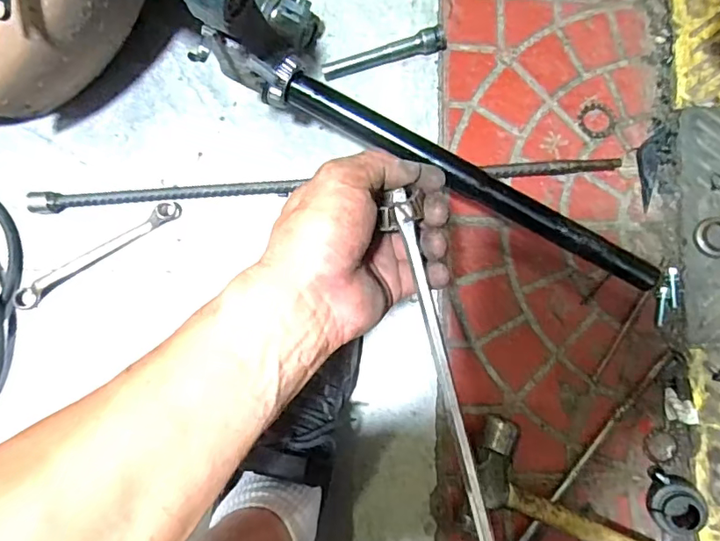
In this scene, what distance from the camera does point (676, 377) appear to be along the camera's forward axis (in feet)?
1.66

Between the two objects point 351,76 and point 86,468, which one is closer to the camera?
point 86,468

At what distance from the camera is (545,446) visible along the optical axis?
494mm

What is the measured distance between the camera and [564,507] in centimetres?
47.6

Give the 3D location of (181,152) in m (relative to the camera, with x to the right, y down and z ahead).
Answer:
(-0.185, -0.122, 0.526)

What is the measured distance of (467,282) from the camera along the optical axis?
0.50 m

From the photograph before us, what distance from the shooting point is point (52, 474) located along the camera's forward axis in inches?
8.25

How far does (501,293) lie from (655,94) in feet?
0.91

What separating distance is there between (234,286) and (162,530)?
0.12m

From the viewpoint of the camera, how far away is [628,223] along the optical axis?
0.53 m

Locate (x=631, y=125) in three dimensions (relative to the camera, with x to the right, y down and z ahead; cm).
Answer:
(28.9, -15.4, 54.0)

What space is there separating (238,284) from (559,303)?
1.201 ft

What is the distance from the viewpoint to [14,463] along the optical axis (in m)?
0.21

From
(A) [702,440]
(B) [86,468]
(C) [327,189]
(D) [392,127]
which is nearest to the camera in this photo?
(B) [86,468]

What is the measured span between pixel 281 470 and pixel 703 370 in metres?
0.42

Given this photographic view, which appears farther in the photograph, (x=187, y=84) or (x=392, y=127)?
(x=187, y=84)

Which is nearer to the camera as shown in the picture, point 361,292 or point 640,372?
point 361,292

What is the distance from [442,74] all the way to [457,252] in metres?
0.19

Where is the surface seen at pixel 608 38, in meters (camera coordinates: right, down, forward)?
(0.267, -0.250, 0.547)

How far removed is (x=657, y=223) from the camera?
0.53m

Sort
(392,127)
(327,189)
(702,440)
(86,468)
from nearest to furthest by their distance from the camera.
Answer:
(86,468), (327,189), (392,127), (702,440)

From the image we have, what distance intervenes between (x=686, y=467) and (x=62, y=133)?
719 mm

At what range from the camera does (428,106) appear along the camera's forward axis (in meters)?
0.52
